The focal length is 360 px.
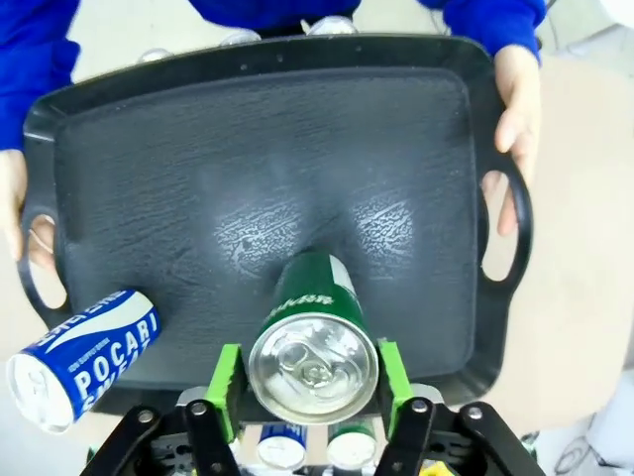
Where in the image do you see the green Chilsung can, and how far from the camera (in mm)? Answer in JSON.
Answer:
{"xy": [314, 342], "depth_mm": 115}

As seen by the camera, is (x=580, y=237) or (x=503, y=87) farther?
(x=580, y=237)

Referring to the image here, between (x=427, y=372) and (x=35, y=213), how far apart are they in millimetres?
377

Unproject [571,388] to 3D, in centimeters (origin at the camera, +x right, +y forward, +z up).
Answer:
(42.6, 46.5, -23.8)

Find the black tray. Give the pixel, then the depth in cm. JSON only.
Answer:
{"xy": [298, 233], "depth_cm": 28.1}

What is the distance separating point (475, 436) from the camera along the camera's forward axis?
8.3cm

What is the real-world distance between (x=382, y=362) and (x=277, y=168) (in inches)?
7.52

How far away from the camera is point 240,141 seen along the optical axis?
0.884ft

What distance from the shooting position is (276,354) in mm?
115

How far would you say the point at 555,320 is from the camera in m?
0.45

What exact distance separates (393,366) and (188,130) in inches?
9.43

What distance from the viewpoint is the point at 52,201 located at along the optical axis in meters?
0.27

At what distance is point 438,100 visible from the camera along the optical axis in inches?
10.40

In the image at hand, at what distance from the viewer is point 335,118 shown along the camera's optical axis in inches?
10.53

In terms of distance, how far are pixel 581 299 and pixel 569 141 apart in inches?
9.32

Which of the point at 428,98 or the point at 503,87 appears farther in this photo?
the point at 428,98

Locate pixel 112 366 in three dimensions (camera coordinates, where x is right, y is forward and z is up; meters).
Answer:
(-0.139, 0.207, -0.081)

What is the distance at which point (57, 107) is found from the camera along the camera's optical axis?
238 mm

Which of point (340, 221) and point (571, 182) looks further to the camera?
point (571, 182)
